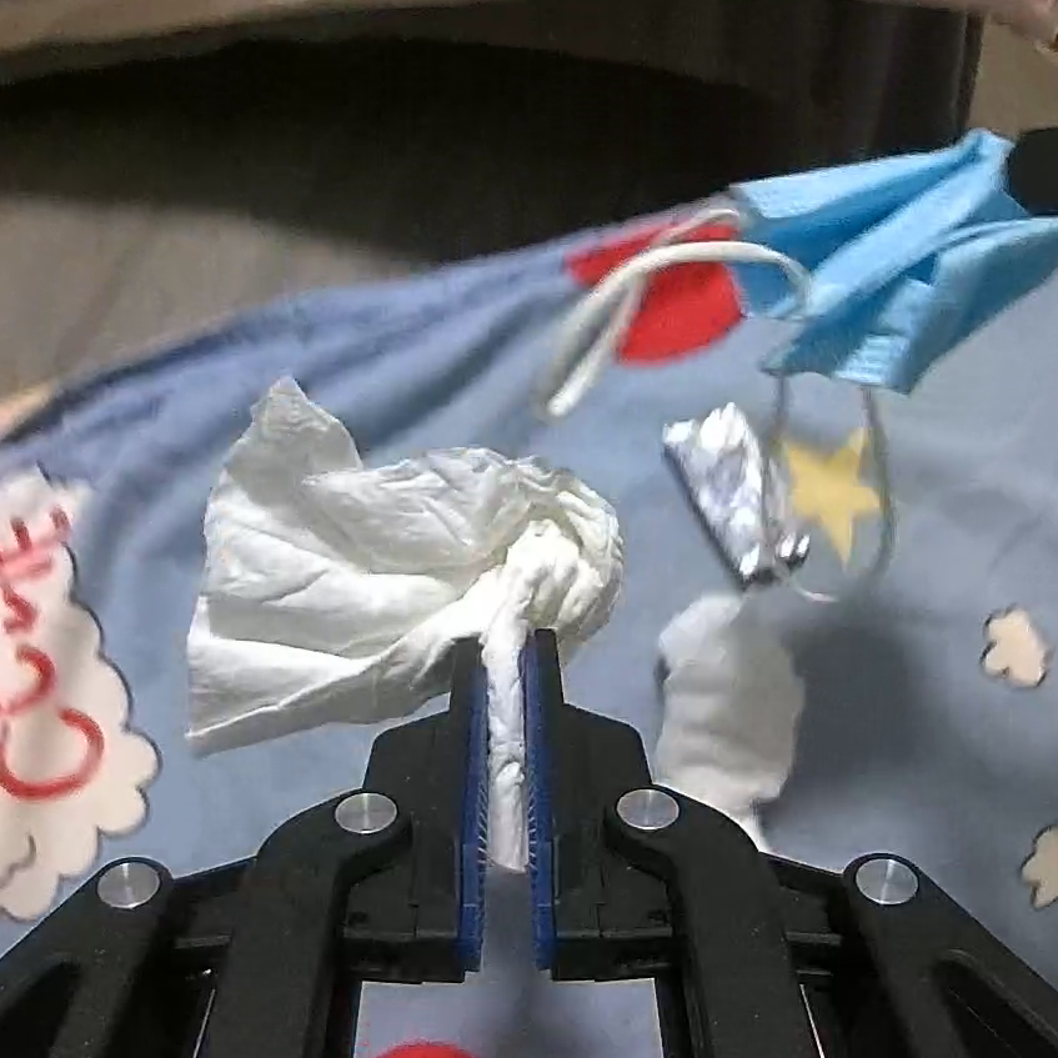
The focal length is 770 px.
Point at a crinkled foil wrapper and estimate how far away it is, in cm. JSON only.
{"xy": [721, 462], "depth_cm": 25.4}
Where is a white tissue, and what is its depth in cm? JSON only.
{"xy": [346, 575], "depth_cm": 12.4}
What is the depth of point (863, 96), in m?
0.494
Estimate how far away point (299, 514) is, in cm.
12.2
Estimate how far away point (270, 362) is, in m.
0.262
